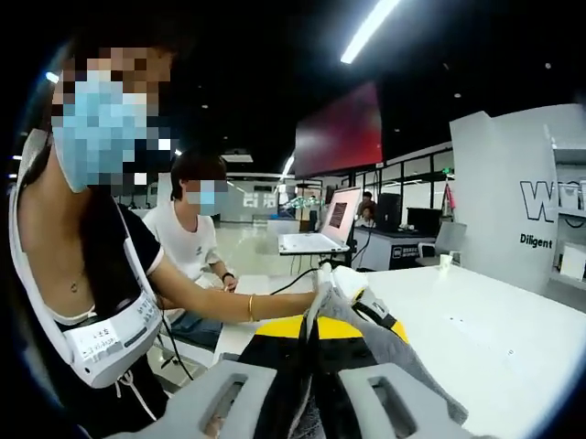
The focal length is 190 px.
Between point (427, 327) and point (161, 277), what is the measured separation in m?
0.624

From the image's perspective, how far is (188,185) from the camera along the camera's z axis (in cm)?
56.1

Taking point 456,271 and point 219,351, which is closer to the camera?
point 219,351

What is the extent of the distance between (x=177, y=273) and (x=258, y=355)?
0.363m

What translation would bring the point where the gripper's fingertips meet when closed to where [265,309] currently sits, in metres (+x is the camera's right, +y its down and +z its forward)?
(-0.086, 0.108, 0.230)

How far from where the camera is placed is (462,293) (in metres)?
0.534

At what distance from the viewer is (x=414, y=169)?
12.610ft

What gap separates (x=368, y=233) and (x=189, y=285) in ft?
8.690

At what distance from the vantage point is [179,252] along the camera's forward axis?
602 mm

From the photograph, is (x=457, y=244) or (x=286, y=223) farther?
(x=286, y=223)

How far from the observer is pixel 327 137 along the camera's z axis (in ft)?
2.611

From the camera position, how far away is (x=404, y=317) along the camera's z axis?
43.6cm

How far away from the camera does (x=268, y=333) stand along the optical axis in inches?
3.36

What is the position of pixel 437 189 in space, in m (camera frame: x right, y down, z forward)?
(2.730, -0.791, 3.193)

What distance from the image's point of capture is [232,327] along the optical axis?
0.381 metres

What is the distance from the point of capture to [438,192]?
3.165 m

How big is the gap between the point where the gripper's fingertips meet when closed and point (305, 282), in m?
0.599

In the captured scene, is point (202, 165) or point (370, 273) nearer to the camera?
point (202, 165)

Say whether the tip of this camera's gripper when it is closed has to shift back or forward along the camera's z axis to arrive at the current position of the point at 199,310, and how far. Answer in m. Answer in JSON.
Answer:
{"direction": "forward", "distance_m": 0.216}

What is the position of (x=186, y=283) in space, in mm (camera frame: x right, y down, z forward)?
(-245, 116, 338)

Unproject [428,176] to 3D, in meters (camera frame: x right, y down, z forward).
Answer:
(2.683, -1.111, 3.420)

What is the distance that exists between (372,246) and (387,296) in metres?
2.140

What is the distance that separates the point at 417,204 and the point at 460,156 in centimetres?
194.7

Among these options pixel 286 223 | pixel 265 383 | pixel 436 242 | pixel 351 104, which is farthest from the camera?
pixel 286 223

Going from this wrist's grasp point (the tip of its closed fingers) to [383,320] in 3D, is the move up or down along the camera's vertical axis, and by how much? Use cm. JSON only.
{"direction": "down", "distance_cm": 10.7}

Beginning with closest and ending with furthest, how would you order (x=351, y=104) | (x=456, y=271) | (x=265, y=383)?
(x=265, y=383), (x=351, y=104), (x=456, y=271)

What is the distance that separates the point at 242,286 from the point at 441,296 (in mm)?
718
